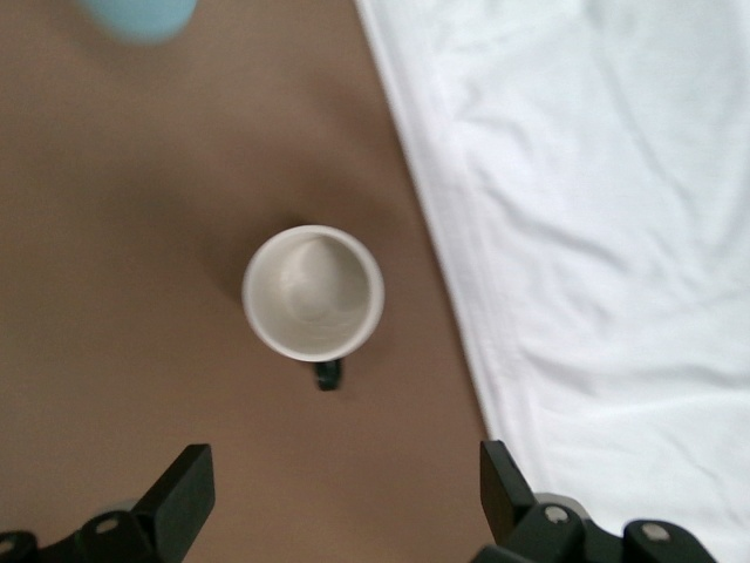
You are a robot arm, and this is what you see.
In this gripper camera view, is the cup too wide to fit between fingers that open to 70 mm?
1) No
2) Yes
Answer: 2
vertically in the picture, does the white cloth near x=574, y=131 go down or up to reach the cup?
1) down
2) up
Answer: 1
Going by the image alone, is the cup on the right or the left of the white cloth near x=574, y=131?
1) right
2) left
Answer: 2
